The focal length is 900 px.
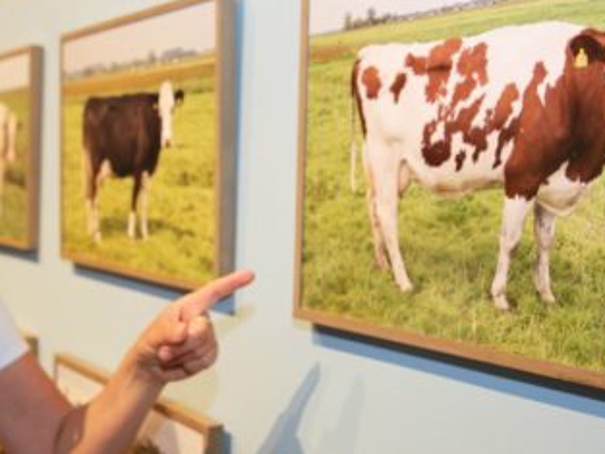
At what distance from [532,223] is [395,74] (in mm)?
216

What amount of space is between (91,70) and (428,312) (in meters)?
0.76

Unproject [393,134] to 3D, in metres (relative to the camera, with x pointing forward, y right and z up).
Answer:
(0.92, 0.09, 0.09)

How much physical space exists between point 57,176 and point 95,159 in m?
0.18

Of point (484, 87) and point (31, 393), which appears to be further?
point (31, 393)

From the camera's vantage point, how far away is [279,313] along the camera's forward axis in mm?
1082

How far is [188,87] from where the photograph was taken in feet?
3.85

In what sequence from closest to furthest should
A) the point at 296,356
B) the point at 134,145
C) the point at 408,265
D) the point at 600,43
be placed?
the point at 600,43 → the point at 408,265 → the point at 296,356 → the point at 134,145

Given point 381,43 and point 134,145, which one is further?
point 134,145

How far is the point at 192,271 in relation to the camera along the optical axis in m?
1.18

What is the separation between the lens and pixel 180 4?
3.86 ft

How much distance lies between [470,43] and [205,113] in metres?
0.41

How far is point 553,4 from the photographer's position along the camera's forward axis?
2.52 feet

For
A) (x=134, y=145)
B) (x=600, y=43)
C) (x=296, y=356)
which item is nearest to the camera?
(x=600, y=43)

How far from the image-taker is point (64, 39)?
1464 millimetres

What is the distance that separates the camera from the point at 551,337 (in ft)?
2.57

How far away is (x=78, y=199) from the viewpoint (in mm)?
1448

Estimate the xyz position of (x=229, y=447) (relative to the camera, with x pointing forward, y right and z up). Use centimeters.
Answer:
(118, -10, -29)

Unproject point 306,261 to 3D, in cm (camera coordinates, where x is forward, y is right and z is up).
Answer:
(101, 0, -4)

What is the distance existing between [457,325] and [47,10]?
1.03 meters

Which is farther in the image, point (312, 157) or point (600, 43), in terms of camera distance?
point (312, 157)

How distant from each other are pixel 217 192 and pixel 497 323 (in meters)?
0.43

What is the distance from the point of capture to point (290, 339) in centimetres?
107
